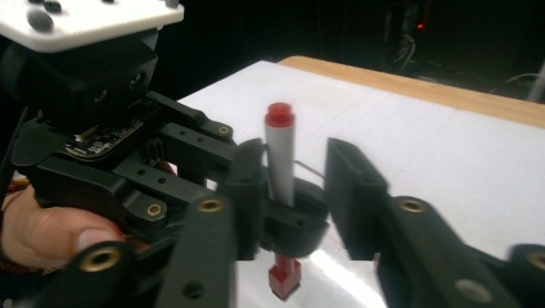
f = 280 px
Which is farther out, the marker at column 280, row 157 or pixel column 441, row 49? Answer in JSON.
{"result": "pixel column 441, row 49"}
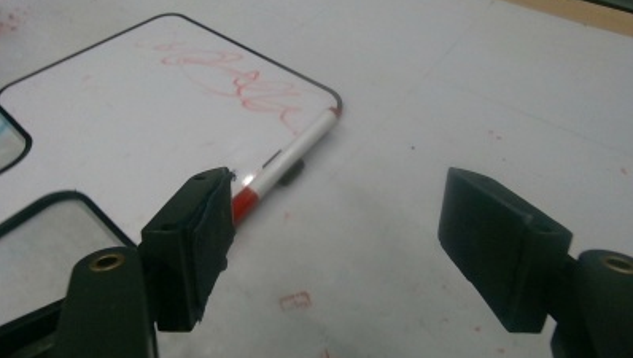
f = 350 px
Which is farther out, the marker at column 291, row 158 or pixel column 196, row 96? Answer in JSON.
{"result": "pixel column 196, row 96"}
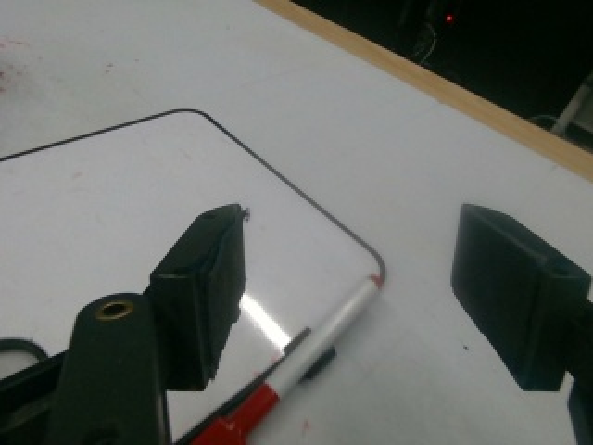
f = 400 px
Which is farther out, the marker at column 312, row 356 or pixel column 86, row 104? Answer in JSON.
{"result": "pixel column 86, row 104"}
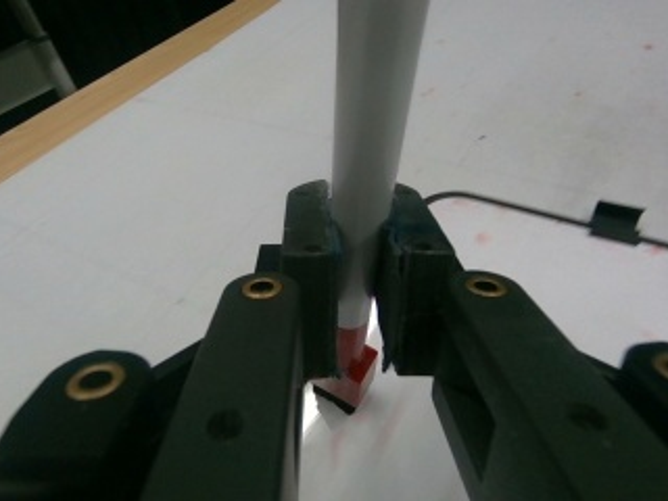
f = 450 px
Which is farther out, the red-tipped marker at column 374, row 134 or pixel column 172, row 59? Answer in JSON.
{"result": "pixel column 172, row 59"}
